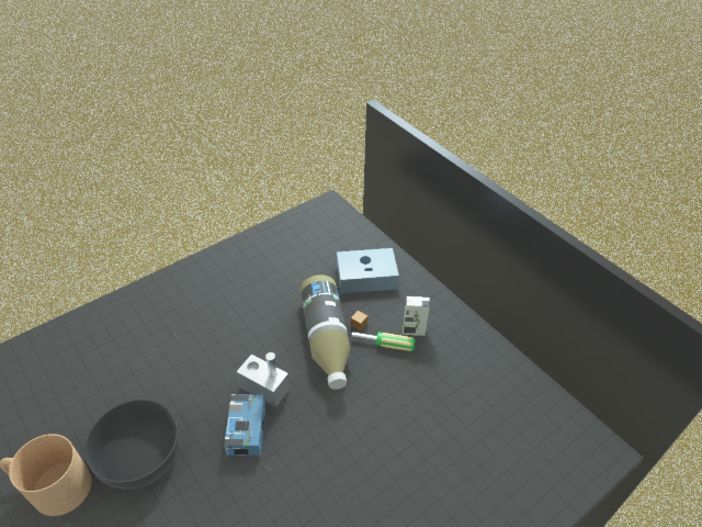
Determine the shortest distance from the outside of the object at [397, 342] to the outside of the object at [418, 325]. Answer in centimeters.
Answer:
1.5 centimeters
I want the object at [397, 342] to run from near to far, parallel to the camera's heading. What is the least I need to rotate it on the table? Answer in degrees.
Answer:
80 deg
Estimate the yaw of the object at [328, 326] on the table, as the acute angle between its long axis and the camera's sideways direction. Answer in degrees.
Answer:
79 deg
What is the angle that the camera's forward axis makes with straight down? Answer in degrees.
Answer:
44 deg
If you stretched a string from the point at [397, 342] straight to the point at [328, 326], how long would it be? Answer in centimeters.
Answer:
12.9 centimeters
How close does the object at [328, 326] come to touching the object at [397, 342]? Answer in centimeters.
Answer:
1.4 centimeters
